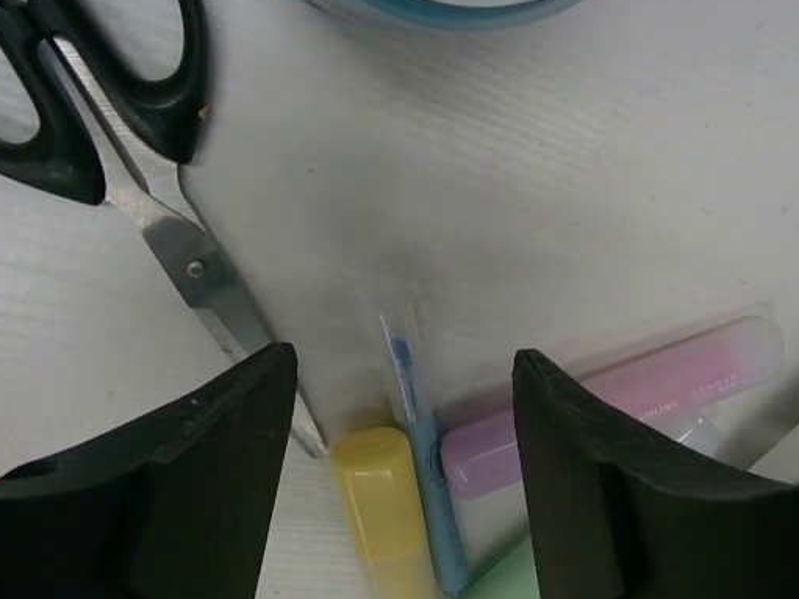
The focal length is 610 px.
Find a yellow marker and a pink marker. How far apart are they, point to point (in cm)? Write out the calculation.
Yellow marker: pixel (372, 459), depth ≈ 17.5 cm
Pink marker: pixel (665, 383), depth ≈ 19.4 cm
Difference in the image plane ≈ 9.3 cm
Depth difference = 19.4 - 17.5 = 1.9 cm
Distance = √(difference in the image plane² + depth difference²) = √(9.3² + 1.9²) = 9.5 cm
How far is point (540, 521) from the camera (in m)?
0.11
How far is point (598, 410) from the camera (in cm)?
10.0
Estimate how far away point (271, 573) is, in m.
0.20
